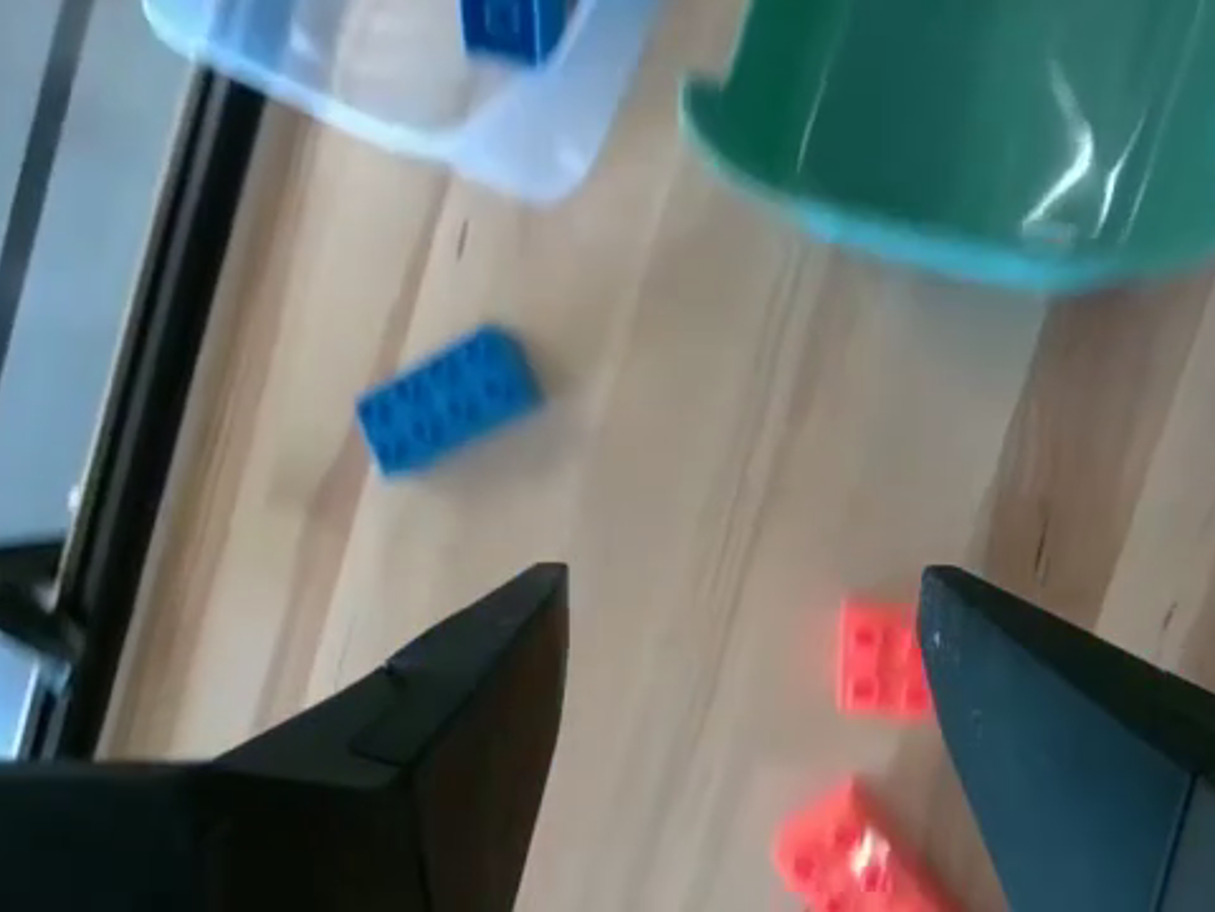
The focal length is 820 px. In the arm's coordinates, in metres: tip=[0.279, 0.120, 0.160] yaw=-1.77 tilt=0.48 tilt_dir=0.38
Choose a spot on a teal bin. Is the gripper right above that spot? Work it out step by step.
Teal bin: pixel (1036, 143)
Going straight down, the gripper lands at: (858, 543)
Offset right in the picture: about 0.058 m
Offset up in the picture: about 0.127 m
Picture right, in the arm's axes = (cos(yaw), sin(yaw)) = (cos(-1.77), sin(-1.77)) = (-0.198, -0.980)
Picture up, in the arm's axes = (-sin(yaw), cos(yaw)) = (0.980, -0.198)
Move = offset right * picture right + offset up * picture up = 0.058 * (-0.198, -0.980) + 0.127 * (0.980, -0.198) = (0.113, -0.082) m
New position = tip + move = (0.279, 0.120) + (0.113, -0.082) = (0.392, 0.038) m
Distance to move = sqrt(0.113^2 + (-0.082)^2) = 0.140 m
Lined up (within 0.02 m)? 0.140 >= 0.02, so no
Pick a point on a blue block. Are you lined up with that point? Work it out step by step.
Blue block: pixel (456, 396)
Going straight down, the gripper lands at: (858, 543)
Offset right in the picture: about -0.139 m
Offset up in the picture: about 0.053 m
Picture right, in the arm's axes = (cos(yaw), sin(yaw)) = (cos(-1.77), sin(-1.77)) = (-0.198, -0.980)
Picture up, in the arm's axes = (-sin(yaw), cos(yaw)) = (0.980, -0.198)
Move = offset right * picture right + offset up * picture up = -0.139 * (-0.198, -0.980) + 0.053 * (0.980, -0.198) = (0.079, 0.126) m
New position = tip + move = (0.279, 0.120) + (0.079, 0.126) = (0.358, 0.246) m
Distance to move = sqrt(0.079^2 + 0.126^2) = 0.149 m
Lined up (within 0.02 m)? 0.149 >= 0.02, so no
